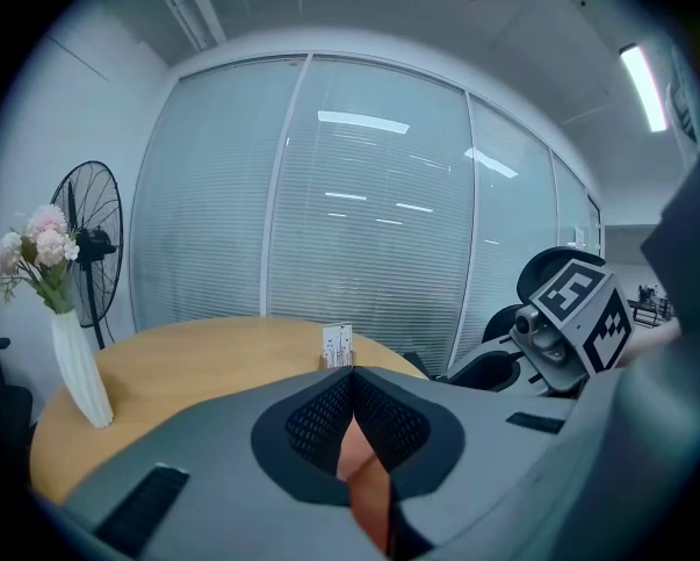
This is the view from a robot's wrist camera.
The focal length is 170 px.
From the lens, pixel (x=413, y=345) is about 0.925 meters away.
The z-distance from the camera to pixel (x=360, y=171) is 0.787 meters.
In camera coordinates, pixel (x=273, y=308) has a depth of 0.848 meters.
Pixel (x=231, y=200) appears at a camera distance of 0.753 meters.
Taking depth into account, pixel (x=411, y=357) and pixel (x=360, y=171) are 0.979 meters apart.
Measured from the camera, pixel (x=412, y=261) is 0.863 meters away.
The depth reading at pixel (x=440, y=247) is 0.865 meters.
